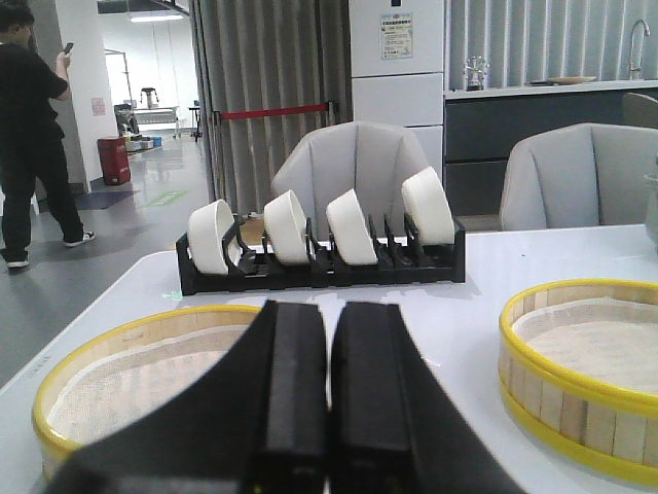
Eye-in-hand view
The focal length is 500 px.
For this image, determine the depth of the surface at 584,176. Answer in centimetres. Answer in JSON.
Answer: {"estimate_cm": 108.8}
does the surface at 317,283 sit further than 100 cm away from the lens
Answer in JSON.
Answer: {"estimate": false}
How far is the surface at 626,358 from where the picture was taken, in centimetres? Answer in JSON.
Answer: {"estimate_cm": 44.3}
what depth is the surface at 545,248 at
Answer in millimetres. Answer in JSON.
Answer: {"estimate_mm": 828}
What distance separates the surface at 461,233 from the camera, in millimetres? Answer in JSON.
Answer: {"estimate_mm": 691}
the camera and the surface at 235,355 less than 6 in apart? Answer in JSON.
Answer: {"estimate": true}
